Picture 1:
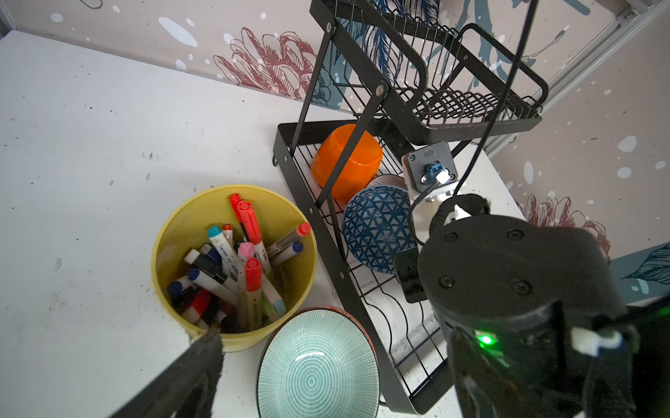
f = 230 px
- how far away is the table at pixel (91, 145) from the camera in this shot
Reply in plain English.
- The table at pixel (91, 145) appears at a camera distance of 13.1in.
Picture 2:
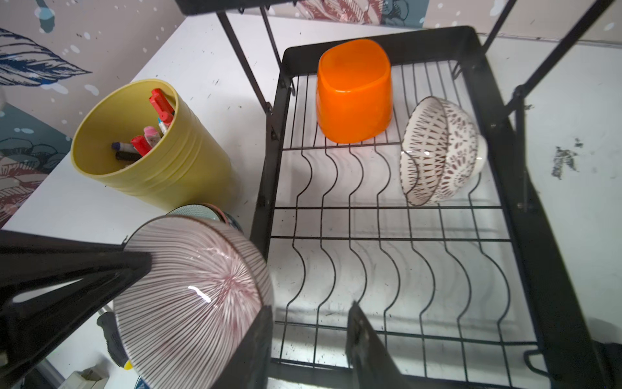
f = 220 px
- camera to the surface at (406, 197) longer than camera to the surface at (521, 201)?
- Yes.
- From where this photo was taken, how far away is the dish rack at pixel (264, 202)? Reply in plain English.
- Relative to the camera, the dish rack at pixel (264, 202) sits at a depth of 10.7in.
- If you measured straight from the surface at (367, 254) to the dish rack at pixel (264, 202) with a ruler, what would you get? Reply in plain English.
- As the crow flies, the surface at (367, 254) to the dish rack at pixel (264, 202) is 5.5in.
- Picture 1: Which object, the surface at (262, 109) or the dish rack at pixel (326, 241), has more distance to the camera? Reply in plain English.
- Comparing how far the surface at (262, 109) and the dish rack at pixel (326, 241) are from the camera, the farther is the surface at (262, 109).
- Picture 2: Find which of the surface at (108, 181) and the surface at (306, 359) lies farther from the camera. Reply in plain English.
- Between the surface at (108, 181) and the surface at (306, 359), the one lying at greater depth is the surface at (306, 359).
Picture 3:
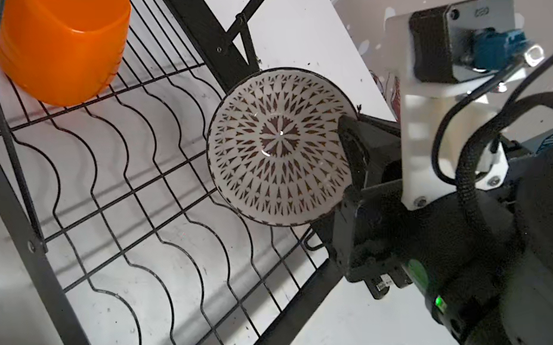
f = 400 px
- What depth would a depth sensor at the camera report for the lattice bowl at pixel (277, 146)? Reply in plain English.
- In camera coordinates, the lattice bowl at pixel (277, 146) has a depth of 13.1in.
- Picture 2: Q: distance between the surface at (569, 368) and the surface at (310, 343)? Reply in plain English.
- The direct distance between the surface at (569, 368) and the surface at (310, 343) works out to 8.6in.
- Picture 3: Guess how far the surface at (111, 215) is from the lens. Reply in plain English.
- The surface at (111, 215) lies at roughly 13.2in from the camera.
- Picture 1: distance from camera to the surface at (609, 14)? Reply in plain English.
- Seen from the camera, the surface at (609, 14) lies at a depth of 21.4in.
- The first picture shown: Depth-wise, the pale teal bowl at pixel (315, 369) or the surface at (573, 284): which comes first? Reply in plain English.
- Between the pale teal bowl at pixel (315, 369) and the surface at (573, 284), the one that comes first in depth is the surface at (573, 284).
